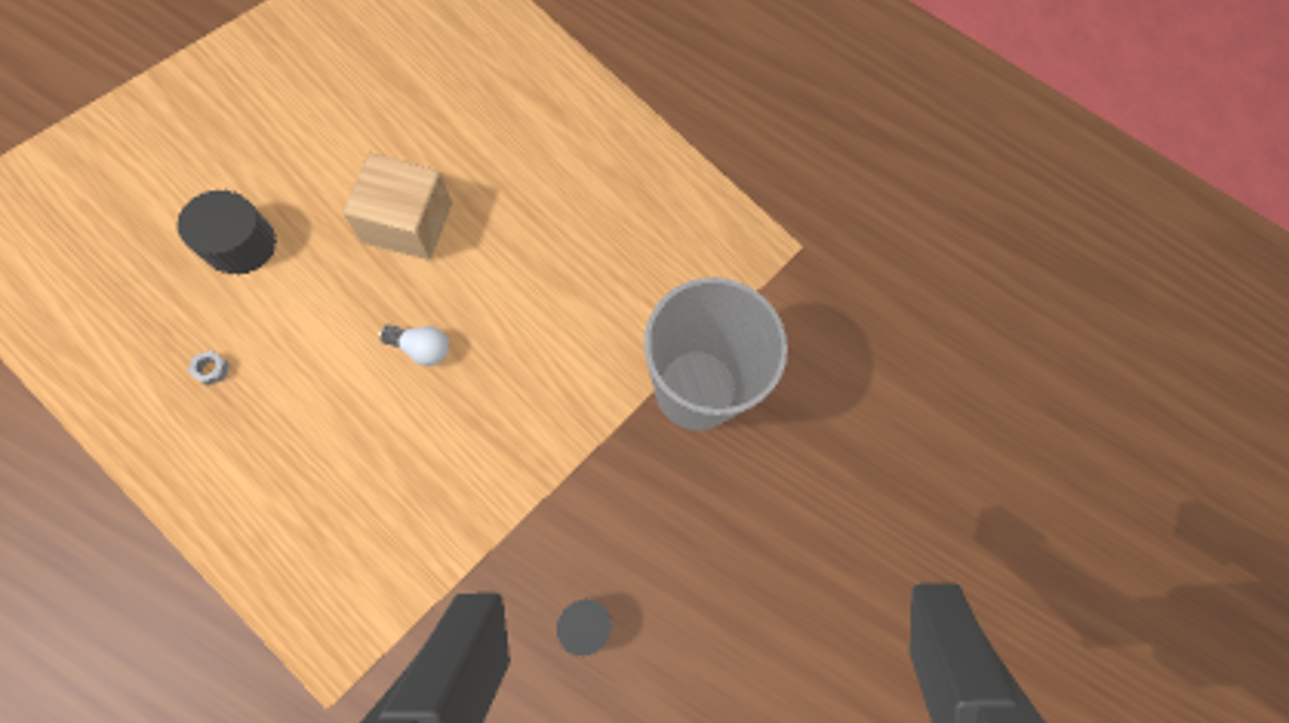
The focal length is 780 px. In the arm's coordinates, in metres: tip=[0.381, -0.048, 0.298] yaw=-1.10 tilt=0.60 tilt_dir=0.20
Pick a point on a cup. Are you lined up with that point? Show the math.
Cup: pixel (712, 352)
Going straight down, the gripper lands at: (644, 610)
Offset right in the picture ~ 0.039 m
Offset up in the picture ~ 0.151 m
Picture right, in the arm's axes = (cos(yaw), sin(yaw)) = (cos(-1.10), sin(-1.10)) = (0.454, -0.891)
Picture up, in the arm's axes = (-sin(yaw), cos(yaw)) = (0.891, 0.454)
Move = offset right * picture right + offset up * picture up = 0.039 * (0.454, -0.891) + 0.151 * (0.891, 0.454) = (0.152, 0.034) m
New position = tip + move = (0.381, -0.048) + (0.152, 0.034) = (0.533, -0.014) m
Length of the move = sqrt(0.152**2 + 0.034**2) = 0.156 m
Lined up (within 0.02 m)? 0.156 >= 0.02, so no
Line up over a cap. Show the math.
Cap: pixel (582, 629)
Going straight down, the gripper lands at: (644, 610)
Offset right in the picture ~ -0.033 m
Offset up in the picture ~ -0.008 m
Picture right, in the arm's axes = (cos(yaw), sin(yaw)) = (cos(-1.10), sin(-1.10)) = (0.454, -0.891)
Picture up, in the arm's axes = (-sin(yaw), cos(yaw)) = (0.891, 0.454)
Move = offset right * picture right + offset up * picture up = -0.033 * (0.454, -0.891) + (-0.008) * (0.891, 0.454) = (-0.022, 0.026) m
New position = tip + move = (0.381, -0.048) + (-0.022, 0.026) = (0.359, -0.022) m
Length of the move = sqrt((-0.022)**2 + 0.026**2) = 0.034 m
Lined up before the move (within 0.02 m)? 0.034 >= 0.02, so no
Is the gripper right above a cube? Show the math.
Cube: pixel (398, 207)
Going straight down, the gripper lands at: (644, 610)
Offset right in the picture ~ -0.146 m
Offset up in the picture ~ 0.222 m
Picture right, in the arm's axes = (cos(yaw), sin(yaw)) = (cos(-1.10), sin(-1.10)) = (0.454, -0.891)
Picture up, in the arm's axes = (-sin(yaw), cos(yaw)) = (0.891, 0.454)
Move = offset right * picture right + offset up * picture up = -0.146 * (0.454, -0.891) + 0.222 * (0.891, 0.454) = (0.132, 0.231) m
New position = tip + move = (0.381, -0.048) + (0.132, 0.231) = (0.513, 0.183) m
Length of the move = sqrt(0.132**2 + 0.231**2) = 0.266 m
Lined up (within 0.02 m)? 0.266 >= 0.02, so no
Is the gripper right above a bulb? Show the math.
Bulb: pixel (416, 343)
Going straight down, the gripper lands at: (644, 610)
Offset right in the picture ~ -0.133 m
Offset up in the picture ~ 0.147 m
Picture right, in the arm's axes = (cos(yaw), sin(yaw)) = (cos(-1.10), sin(-1.10)) = (0.454, -0.891)
Picture up, in the arm's axes = (-sin(yaw), cos(yaw)) = (0.891, 0.454)
Move = offset right * picture right + offset up * picture up = -0.133 * (0.454, -0.891) + 0.147 * (0.891, 0.454) = (0.071, 0.185) m
New position = tip + move = (0.381, -0.048) + (0.071, 0.185) = (0.452, 0.137) m
Length of the move = sqrt(0.071**2 + 0.185**2) = 0.198 m
Lined up (within 0.02 m)? 0.198 >= 0.02, so no
